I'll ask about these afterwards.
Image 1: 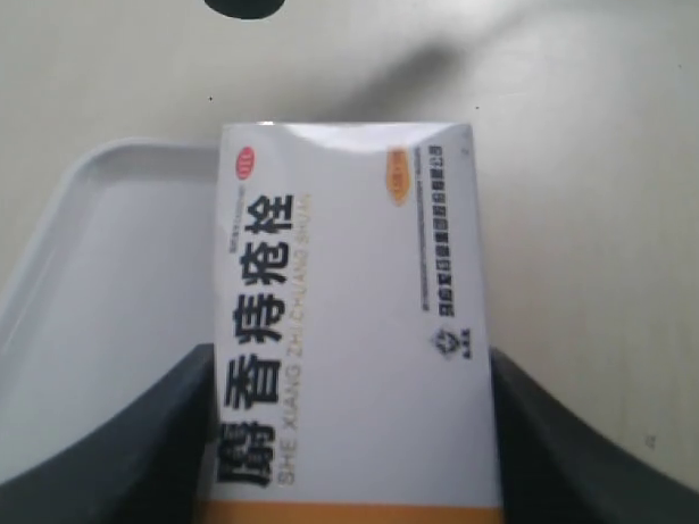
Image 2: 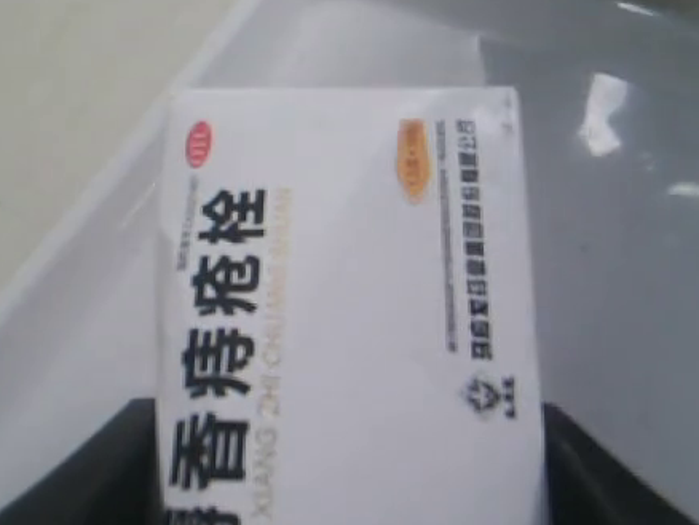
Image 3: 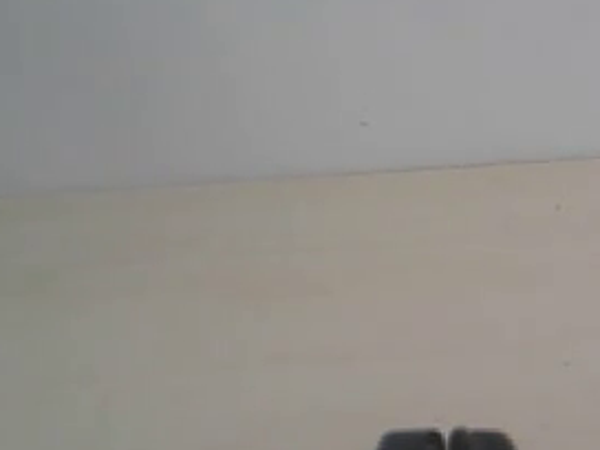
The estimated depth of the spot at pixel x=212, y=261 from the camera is 60.4 centimeters.
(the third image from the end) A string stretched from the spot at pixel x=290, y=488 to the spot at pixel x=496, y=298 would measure 17.2 centimeters.
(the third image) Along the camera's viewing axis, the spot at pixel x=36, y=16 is 63.4 centimeters out.
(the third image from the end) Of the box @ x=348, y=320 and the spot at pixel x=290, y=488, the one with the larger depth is the box @ x=348, y=320.
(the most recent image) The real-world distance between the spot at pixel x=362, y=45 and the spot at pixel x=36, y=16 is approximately 18.2 centimeters.
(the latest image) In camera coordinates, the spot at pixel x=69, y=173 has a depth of 68.9 centimeters.
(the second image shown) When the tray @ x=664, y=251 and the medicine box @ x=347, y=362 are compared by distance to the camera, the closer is the medicine box.
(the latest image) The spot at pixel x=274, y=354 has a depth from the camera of 51.5 centimeters.
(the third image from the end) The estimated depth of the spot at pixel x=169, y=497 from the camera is 8.4 centimeters.
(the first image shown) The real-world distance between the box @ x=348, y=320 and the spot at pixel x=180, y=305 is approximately 15.4 centimeters.
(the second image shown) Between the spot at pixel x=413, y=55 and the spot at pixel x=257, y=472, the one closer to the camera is the spot at pixel x=257, y=472.
